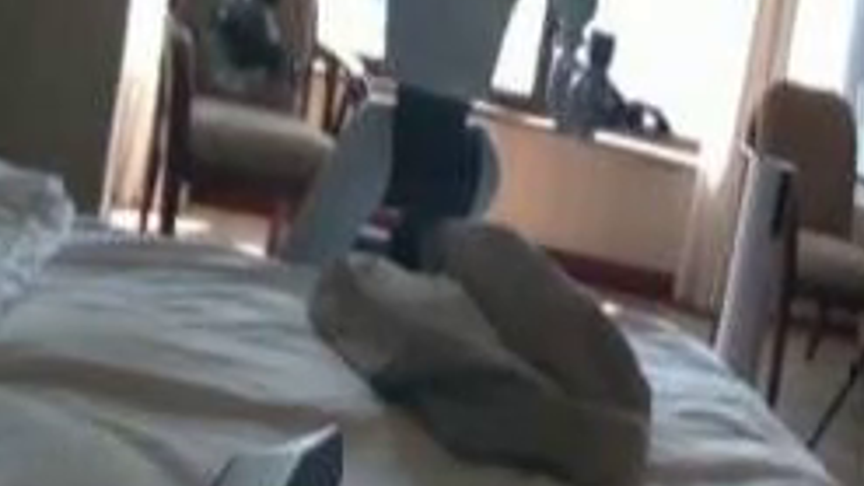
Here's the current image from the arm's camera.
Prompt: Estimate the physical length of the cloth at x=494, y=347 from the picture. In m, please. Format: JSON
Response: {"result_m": 0.4}

